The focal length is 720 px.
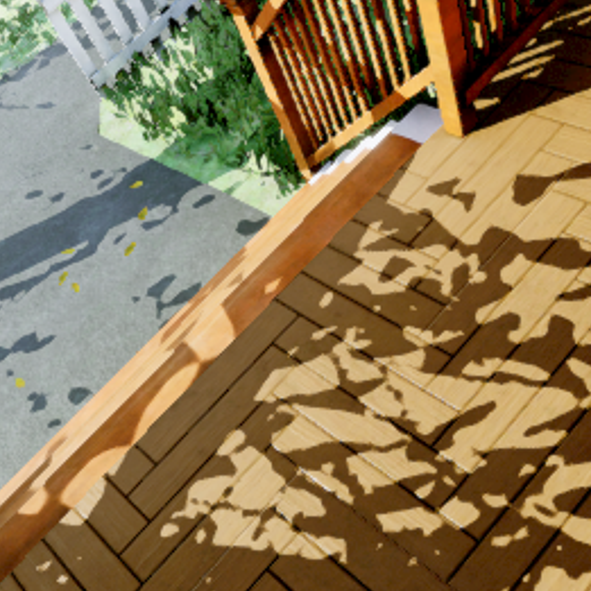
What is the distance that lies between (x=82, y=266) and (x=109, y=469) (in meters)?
2.33

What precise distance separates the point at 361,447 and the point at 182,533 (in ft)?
2.02

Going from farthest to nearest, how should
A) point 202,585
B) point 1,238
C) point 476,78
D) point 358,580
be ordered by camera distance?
point 1,238
point 476,78
point 202,585
point 358,580

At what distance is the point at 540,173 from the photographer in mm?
2594

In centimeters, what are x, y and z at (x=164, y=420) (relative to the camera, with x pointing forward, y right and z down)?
(248, -45, 45)

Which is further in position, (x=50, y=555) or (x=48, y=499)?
(x=48, y=499)

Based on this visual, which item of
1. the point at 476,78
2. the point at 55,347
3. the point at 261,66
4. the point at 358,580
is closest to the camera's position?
the point at 358,580

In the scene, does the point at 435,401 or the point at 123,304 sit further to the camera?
the point at 123,304

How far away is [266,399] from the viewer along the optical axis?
238 cm

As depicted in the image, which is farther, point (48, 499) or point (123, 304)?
point (123, 304)

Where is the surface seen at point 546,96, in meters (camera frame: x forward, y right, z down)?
(2.83, 0.94, -0.72)

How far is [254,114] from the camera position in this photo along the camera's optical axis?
15.2 ft

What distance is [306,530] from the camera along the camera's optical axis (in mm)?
2031

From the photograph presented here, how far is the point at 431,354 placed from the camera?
227 cm

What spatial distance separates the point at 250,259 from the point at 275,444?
127 centimetres

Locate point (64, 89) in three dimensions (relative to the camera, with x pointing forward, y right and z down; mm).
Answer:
(6137, -1833, -1576)

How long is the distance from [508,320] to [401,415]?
45cm

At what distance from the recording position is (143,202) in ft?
15.4

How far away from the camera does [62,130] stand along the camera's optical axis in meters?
5.76

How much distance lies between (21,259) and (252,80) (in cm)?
190

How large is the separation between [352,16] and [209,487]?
1829 mm

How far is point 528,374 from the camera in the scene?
6.92 ft

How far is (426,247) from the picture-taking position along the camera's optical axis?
2.56 meters
